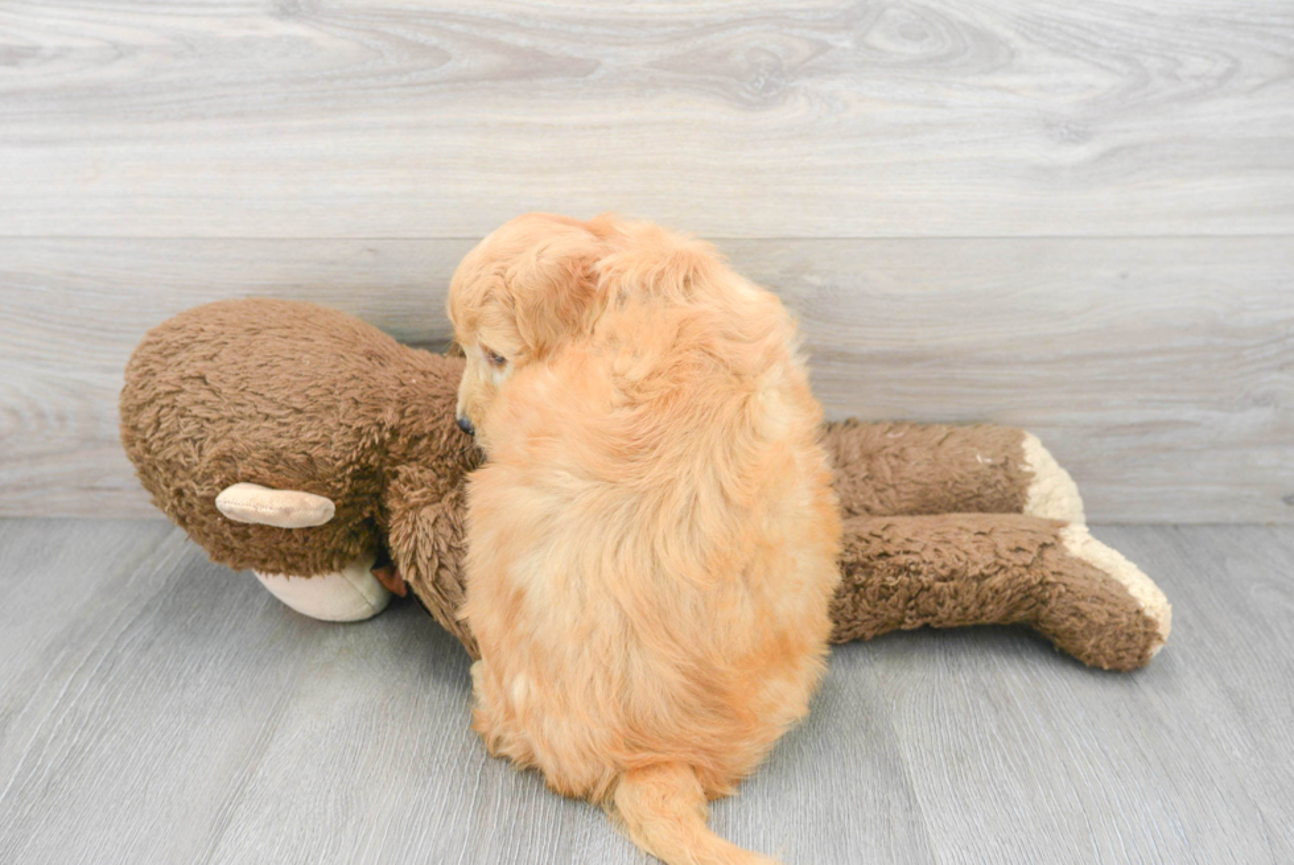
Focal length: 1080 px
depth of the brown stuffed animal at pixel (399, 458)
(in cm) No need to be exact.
About 52 centimeters from the camera.
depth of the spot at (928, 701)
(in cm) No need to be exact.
About 54 centimeters from the camera.
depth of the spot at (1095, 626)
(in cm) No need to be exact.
About 54 centimeters from the camera.
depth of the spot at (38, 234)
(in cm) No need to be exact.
About 61 centimeters from the camera.
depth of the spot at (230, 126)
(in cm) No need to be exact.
About 58 centimeters from the camera.
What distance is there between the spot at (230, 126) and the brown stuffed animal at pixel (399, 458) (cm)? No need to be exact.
Roughly 21 centimeters.
